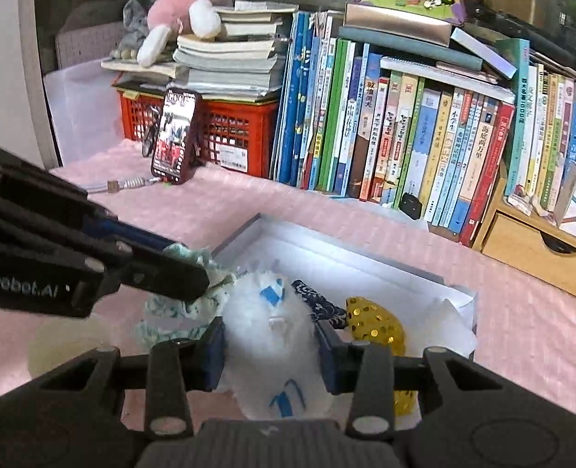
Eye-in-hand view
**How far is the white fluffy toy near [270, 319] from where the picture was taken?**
Roughly 12.8 centimeters from the viewpoint.

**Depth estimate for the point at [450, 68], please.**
Close to 41.4 centimeters.

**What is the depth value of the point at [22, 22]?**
I'd estimate 38.8 centimeters.

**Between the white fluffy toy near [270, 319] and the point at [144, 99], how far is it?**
They're about 64.6 centimeters apart.

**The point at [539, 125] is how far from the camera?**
It's about 40.6 centimeters away.

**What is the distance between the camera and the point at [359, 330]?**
The depth is 29.2 centimeters.

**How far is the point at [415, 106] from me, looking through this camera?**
Estimated at 47.3 centimeters.

